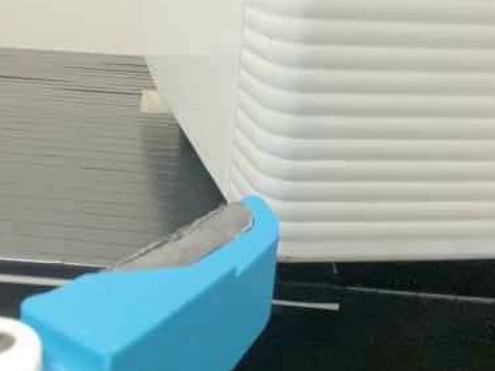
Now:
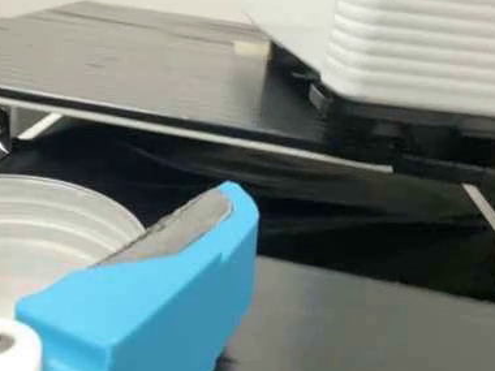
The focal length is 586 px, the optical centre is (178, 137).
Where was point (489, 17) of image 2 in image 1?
[453, 132]
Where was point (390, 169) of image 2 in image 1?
[336, 307]
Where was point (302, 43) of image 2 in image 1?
[204, 141]
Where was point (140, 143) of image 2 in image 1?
hidden
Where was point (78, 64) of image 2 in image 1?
out of view
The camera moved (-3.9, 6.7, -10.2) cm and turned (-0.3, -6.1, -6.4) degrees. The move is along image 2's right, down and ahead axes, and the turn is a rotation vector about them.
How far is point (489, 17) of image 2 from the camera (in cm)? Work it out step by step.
In image 1: (453, 132)
Lens distortion: small
With the camera's turn undone = (453, 132) rotated by (0.3, 6.1, 6.4) degrees = (532, 165)
Shift in y = 165 - 17 = 148 px
Pixels from centre = 165 - 137 = 28 px
Depth = (focal length * move down - pixels from centre * move ahead) / shift = (586 * 6.7 - 28 * (-10.2)) / 148 = (3926.2 - (-285.6)) / 148 = 4211.8 / 148 = 28.5 cm
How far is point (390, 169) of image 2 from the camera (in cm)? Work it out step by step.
In image 1: (336, 307)
Lens distortion: small
With the camera's turn undone = (336, 307) rotated by (0.3, 6.1, 6.4) degrees = (384, 330)
Shift in y = 330 - 169 = 161 px
Pixels from centre = 330 - 137 = 193 px
Depth = (focal length * move down - pixels from centre * move ahead) / shift = (586 * 6.7 - 193 * (-10.2)) / 161 = (3926.2 - (-1968.6)) / 161 = 5894.8 / 161 = 36.6 cm
